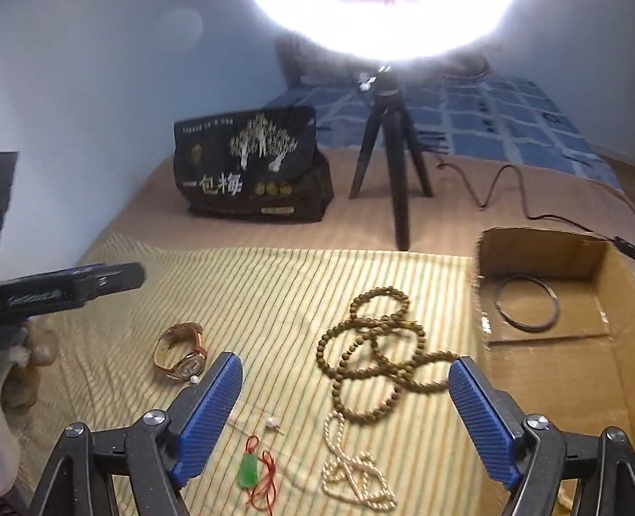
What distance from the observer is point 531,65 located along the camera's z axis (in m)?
0.99

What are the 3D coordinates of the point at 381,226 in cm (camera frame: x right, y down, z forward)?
(8.0, -4.0, 38.3)

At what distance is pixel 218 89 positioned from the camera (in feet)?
2.49

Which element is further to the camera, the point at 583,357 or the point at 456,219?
the point at 456,219

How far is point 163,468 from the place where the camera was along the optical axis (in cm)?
5.3

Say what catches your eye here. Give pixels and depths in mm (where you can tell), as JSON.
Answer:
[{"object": "brown bead strand", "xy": [380, 350]}, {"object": "pale bead necklace", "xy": [357, 468]}, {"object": "dark ring", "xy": [528, 302]}, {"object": "cardboard box", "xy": [590, 365], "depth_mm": 185}]

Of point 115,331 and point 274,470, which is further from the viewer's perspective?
point 115,331

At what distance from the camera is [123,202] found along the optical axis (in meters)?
0.57

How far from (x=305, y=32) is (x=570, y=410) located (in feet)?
1.34

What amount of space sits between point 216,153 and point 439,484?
0.45 m

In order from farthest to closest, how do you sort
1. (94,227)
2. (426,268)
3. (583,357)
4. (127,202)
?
1. (127,202)
2. (94,227)
3. (426,268)
4. (583,357)

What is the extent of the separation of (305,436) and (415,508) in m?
0.10

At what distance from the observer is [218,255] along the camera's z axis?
1.261ft

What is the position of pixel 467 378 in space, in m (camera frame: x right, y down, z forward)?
(0.050, 0.041, 0.090)

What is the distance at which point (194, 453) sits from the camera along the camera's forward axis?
6.6 centimetres

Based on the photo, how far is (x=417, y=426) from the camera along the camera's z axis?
0.663ft

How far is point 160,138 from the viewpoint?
24.53 inches

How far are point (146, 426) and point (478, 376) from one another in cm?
10.5
